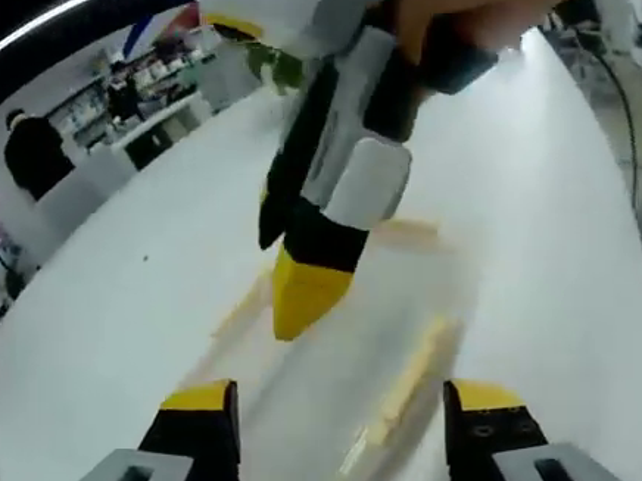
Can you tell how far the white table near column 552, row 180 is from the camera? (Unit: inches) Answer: 10.3 in
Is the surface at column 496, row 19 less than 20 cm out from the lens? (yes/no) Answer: yes
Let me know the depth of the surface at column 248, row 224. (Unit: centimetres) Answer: 39.3 cm
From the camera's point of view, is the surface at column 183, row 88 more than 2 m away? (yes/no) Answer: yes
